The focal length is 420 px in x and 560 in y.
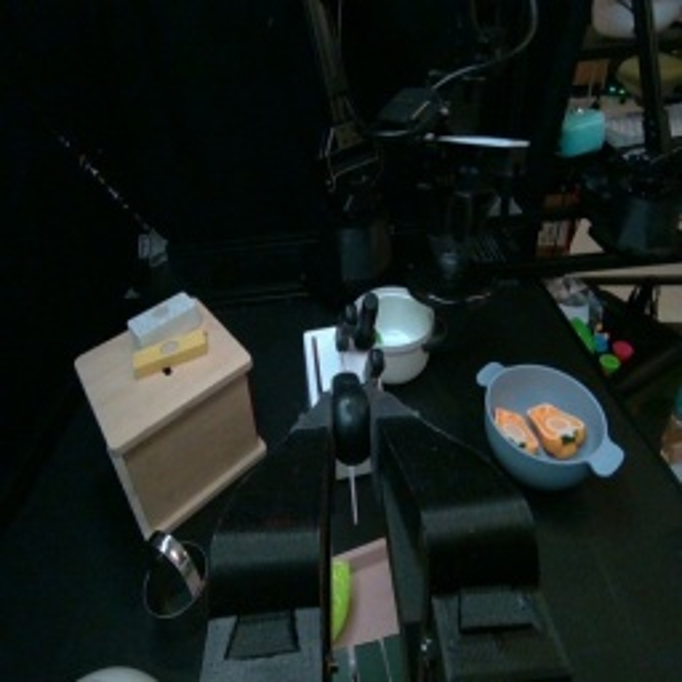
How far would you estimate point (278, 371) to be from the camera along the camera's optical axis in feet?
2.082

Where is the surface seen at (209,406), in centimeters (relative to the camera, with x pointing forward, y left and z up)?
(45.4, 14.5, -5.1)

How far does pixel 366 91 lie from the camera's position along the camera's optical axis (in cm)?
74.0

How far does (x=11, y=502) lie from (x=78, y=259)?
1.093ft

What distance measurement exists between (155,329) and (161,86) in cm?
47.8

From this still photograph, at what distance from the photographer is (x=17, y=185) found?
0.602m

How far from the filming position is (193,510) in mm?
478

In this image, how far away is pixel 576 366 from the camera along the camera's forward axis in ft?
1.981

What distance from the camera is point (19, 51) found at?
624 mm

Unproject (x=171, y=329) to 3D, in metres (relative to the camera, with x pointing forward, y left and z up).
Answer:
(0.502, 0.205, 0.014)

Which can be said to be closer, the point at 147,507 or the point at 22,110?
the point at 147,507

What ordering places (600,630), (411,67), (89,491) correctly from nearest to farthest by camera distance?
(600,630)
(89,491)
(411,67)

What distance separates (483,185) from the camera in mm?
485

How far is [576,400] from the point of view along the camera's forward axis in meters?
0.503

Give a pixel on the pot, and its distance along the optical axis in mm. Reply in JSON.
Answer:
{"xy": [400, 326], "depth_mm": 646}

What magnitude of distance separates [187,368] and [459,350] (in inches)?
15.59

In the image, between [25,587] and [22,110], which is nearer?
[25,587]

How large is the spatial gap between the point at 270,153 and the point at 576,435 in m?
0.651
